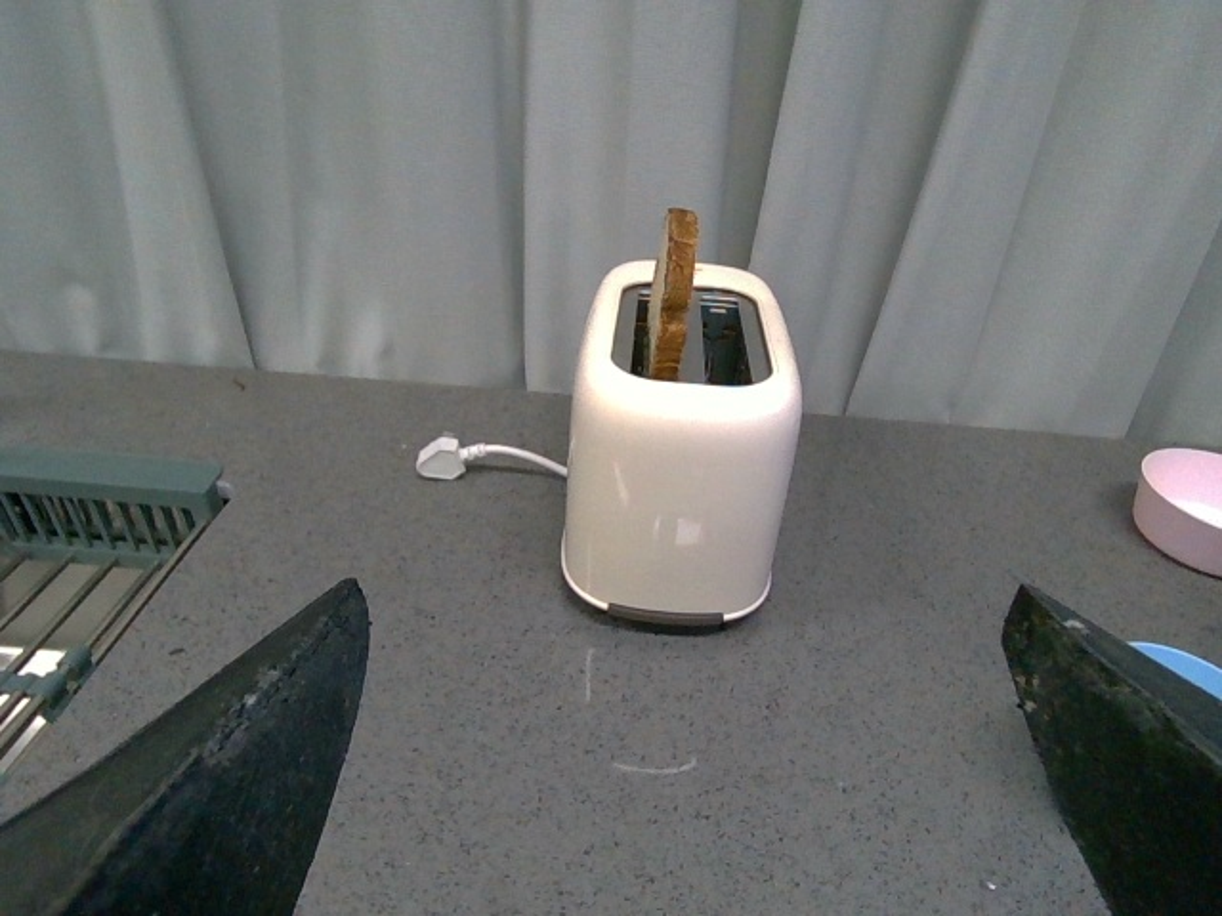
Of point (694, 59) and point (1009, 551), point (694, 59) is higher.
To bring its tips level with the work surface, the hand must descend 274 mm.
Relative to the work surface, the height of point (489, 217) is 164 mm.
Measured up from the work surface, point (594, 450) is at 126 mm.
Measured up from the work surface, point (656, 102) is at 263 mm.
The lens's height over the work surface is 345 mm.
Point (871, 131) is 252 mm above the work surface.
